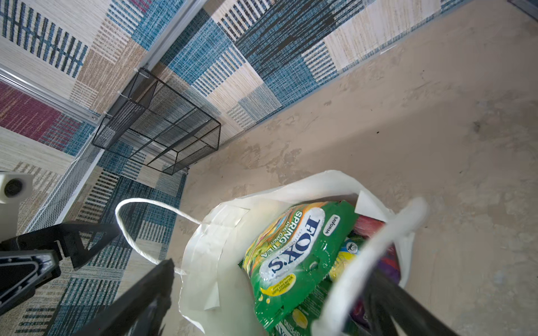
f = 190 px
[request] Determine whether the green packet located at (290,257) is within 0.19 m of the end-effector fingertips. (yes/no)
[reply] Yes
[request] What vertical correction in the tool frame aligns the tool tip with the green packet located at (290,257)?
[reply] Down: 0.077 m
